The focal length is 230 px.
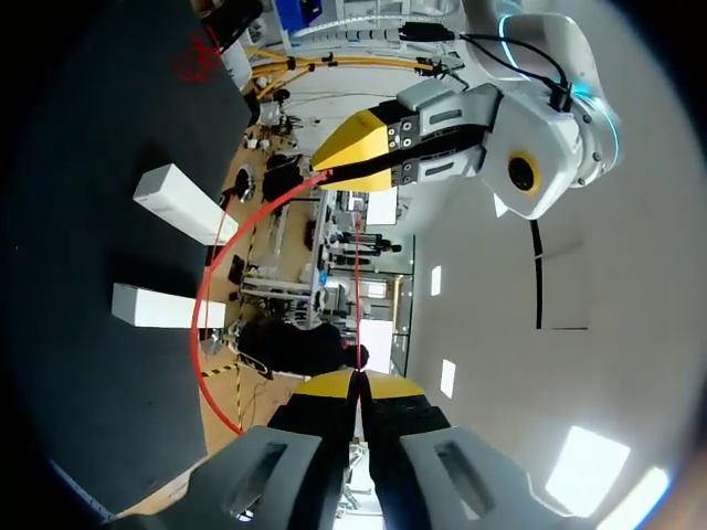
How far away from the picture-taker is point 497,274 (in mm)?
2319

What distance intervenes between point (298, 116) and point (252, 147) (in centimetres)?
103.7

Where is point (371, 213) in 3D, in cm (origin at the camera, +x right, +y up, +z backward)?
(14.0, 64.2, -259.2)

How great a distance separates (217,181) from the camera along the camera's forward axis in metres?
0.557

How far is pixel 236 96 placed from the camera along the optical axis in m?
0.522

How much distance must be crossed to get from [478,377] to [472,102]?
9.903 ft

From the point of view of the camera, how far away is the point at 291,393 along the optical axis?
352.1cm

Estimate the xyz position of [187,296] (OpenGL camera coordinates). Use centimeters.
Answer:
(-44.9, -6.9, -48.5)

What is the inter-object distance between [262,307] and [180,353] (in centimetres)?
216.4

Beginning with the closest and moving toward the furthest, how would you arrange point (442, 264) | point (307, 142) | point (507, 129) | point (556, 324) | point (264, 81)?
point (507, 129), point (556, 324), point (264, 81), point (307, 142), point (442, 264)

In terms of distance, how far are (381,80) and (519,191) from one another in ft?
8.317

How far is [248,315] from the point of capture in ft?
7.148

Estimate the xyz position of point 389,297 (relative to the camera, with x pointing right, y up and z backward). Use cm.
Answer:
(70.4, -64.1, -541.0)

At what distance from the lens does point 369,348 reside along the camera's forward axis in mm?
2245

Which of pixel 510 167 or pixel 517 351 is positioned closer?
pixel 510 167

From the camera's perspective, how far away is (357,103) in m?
2.167

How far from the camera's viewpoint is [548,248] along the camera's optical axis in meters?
1.421

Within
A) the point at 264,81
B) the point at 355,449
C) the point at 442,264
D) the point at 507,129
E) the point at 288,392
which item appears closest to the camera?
the point at 507,129

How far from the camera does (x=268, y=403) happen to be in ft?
8.492

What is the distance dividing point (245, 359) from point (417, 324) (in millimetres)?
4494

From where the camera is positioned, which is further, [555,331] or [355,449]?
[355,449]

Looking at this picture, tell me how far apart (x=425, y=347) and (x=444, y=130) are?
17.671 ft

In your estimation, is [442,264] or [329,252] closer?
[329,252]
